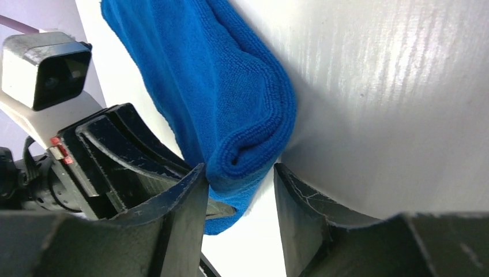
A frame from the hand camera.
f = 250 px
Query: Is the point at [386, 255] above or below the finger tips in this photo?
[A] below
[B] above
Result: [A]
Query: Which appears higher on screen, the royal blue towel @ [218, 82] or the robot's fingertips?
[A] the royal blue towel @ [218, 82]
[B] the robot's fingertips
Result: [A]
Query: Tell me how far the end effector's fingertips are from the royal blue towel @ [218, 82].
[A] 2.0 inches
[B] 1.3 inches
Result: [A]
